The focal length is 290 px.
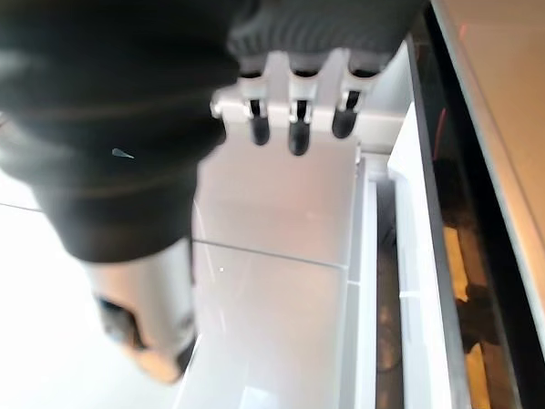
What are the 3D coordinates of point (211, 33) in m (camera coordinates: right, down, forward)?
(-0.011, -0.031, 0.053)

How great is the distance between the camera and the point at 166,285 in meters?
0.079

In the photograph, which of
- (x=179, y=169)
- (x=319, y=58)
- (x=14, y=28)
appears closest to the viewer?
(x=14, y=28)

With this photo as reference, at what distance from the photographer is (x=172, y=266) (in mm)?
78

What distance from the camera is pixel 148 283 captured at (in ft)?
0.246

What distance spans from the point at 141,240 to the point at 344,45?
0.076 metres

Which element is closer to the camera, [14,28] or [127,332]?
[14,28]

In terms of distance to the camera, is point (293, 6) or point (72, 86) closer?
point (72, 86)

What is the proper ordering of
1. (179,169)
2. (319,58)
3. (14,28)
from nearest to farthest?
(14,28)
(179,169)
(319,58)

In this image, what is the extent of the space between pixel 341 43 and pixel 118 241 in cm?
7.8

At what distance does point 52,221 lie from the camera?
0.210 ft

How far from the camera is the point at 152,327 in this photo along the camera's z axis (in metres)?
0.082

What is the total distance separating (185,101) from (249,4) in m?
0.026

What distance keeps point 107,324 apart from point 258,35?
0.287 feet

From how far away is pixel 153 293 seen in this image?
77 millimetres

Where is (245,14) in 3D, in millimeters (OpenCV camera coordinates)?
(-6, -40, 62)

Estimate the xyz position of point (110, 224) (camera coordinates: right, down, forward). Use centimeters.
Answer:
(-3.6, 0.5, 6.4)

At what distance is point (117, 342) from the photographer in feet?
0.276

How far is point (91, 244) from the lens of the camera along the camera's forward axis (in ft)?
0.215

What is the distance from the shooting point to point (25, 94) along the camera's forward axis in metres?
0.046

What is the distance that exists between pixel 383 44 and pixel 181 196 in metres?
0.071

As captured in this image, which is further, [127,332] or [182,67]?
[127,332]
